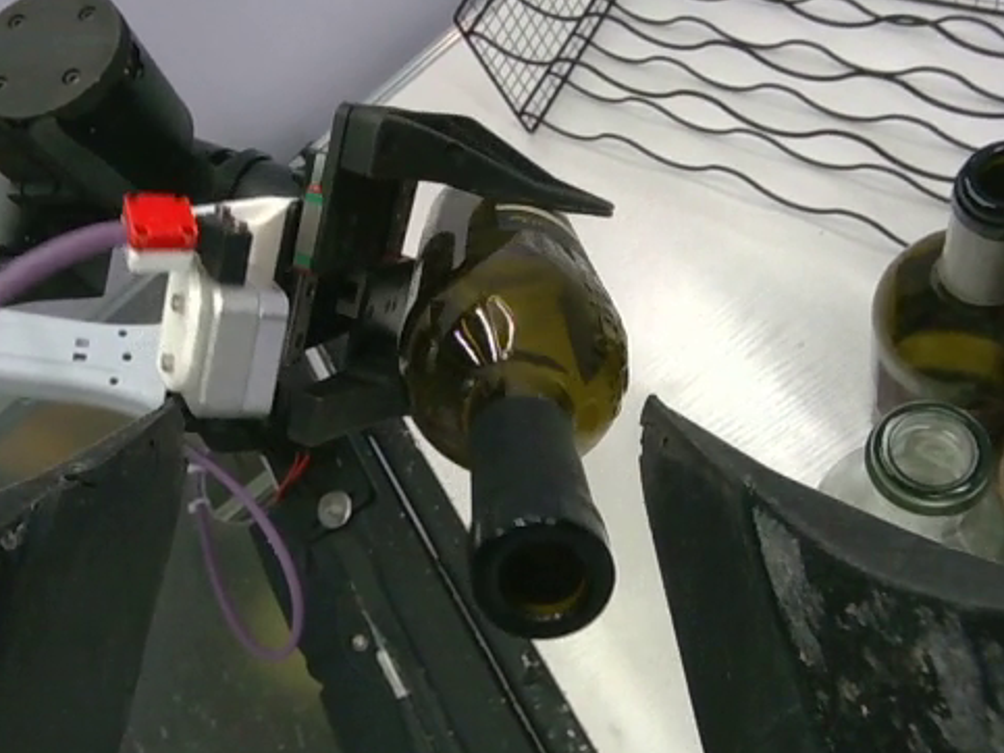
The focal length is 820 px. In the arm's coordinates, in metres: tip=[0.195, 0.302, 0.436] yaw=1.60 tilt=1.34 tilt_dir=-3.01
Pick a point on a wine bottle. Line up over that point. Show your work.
Wine bottle: at (921, 475)
Spot straight below the gripper: (487, 474)
Offset right in the image ≈ 0.093 m
Offset up in the image ≈ 0.009 m
Image right, in the arm's axes = (cos(yaw), sin(yaw)) = (cos(1.60), sin(1.60)) = (-0.029, 1.000)
Image up, in the arm's axes = (-sin(yaw), cos(yaw)) = (-1.000, -0.029)
Move = offset right · image right + offset up · image up = 0.093 · (-0.029, 1.000) + 0.009 · (-1.000, -0.029) = (-0.012, 0.093) m
Target = tip + move = (0.195, 0.302) + (-0.012, 0.093) = (0.183, 0.395) m
Distance to move = √((-0.012)² + 0.093²) = 0.094 m
Already lined up (within 0.02 m)? 0.094 ≥ 0.02, so no
